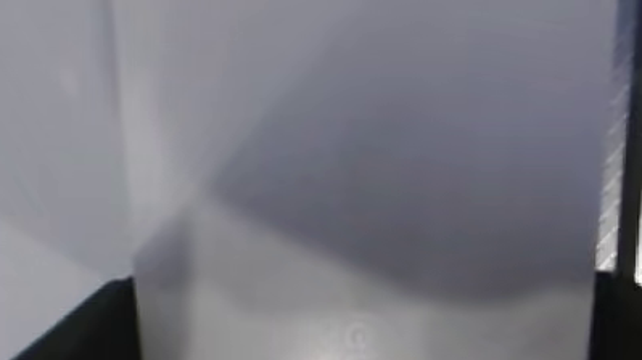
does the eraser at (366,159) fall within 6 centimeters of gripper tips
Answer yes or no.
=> yes
